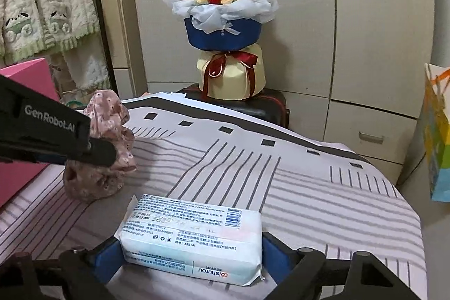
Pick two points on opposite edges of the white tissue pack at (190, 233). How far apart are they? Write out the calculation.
Actual size ≈ 4.1 cm
Opposite edges: (184, 275), (195, 202)
Apparent size = √((195 - 184)² + (275 - 202)²) = 74 px
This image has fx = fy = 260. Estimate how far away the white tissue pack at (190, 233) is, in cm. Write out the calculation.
Distance from the camera = focal length × actual size / apparent size = 260 × 4.1 / 74 = 14.4 cm
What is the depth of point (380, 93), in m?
0.652
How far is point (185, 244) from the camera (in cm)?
12.9
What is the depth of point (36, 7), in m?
0.745
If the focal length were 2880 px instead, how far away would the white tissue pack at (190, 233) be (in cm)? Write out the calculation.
Distance from the camera = focal length × actual size / apparent size = 2880 × 4.1 / 74 = 159.6 cm
